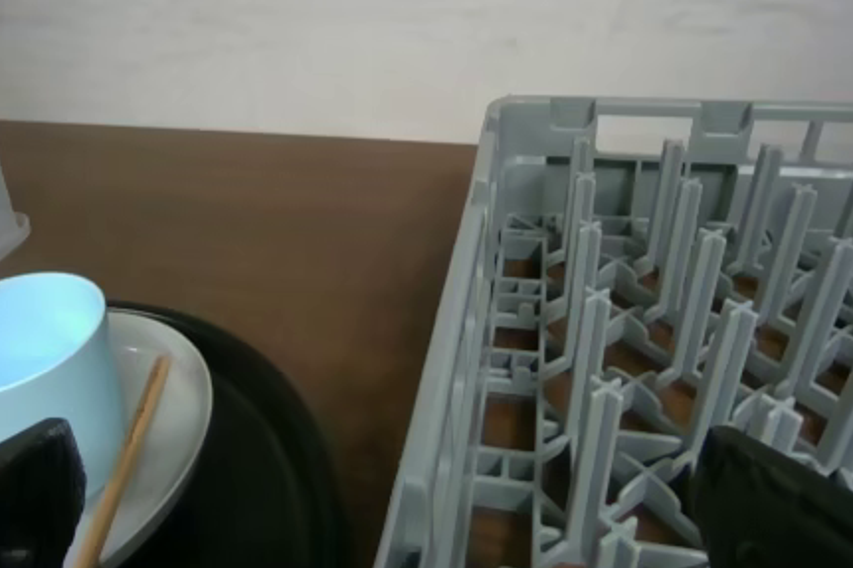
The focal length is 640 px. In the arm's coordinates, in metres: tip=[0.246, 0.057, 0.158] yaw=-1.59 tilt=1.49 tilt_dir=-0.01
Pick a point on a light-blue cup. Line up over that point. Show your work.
Light-blue cup: at (4, 359)
Going straight down, the gripper lands: below the picture
Offset right in the picture ≈ -0.174 m
Offset up in the picture ≈ 0.147 m
Picture right, in the arm's axes = (cos(yaw), sin(yaw)) = (cos(-1.59), sin(-1.59)) = (-0.019, -1.000)
Picture up, in the arm's axes = (-sin(yaw), cos(yaw)) = (1.000, -0.019)
Move = offset right × picture right + offset up × picture up = -0.174 × (-0.019, -1.000) + 0.147 × (1.000, -0.019) = (0.150, 0.171) m
Goal = tip + move = (0.246, 0.057) + (0.150, 0.171) = (0.396, 0.228) m
Length of the move = √(0.150² + 0.171²) = 0.227 m
Lined up before moving (within 0.02 m)? 0.227 ≥ 0.02, so no
